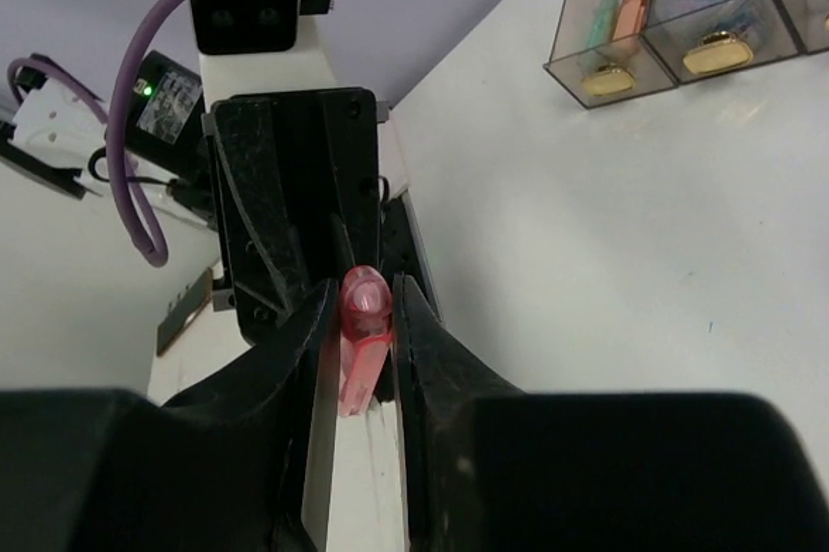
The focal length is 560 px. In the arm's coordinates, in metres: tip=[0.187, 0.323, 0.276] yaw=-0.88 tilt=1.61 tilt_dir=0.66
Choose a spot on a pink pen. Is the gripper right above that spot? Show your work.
Pink pen: pixel (365, 301)
Going straight down, the gripper lands at: (726, 491)
Gap right in the picture ~ 0.004 m
Gap up in the picture ~ -0.008 m (measured parallel to the ground, though from here the point appears above the landing spot)
Picture right, in the arm's axes = (cos(yaw), sin(yaw)) = (cos(-0.88), sin(-0.88)) = (0.637, -0.771)
Picture up, in the arm's axes = (-sin(yaw), cos(yaw)) = (0.771, 0.637)
Move = gap right * picture right + gap up * picture up = 0.004 * (0.637, -0.771) + (-0.008) * (0.771, 0.637) = (-0.004, -0.008) m
Target = tip + move = (0.187, 0.323) + (-0.004, -0.008) = (0.183, 0.315) m
Distance to move = sqrt((-0.004)**2 + (-0.008)**2) = 0.009 m
Lined up (within 0.02 m)? 0.009 < 0.02, so yes
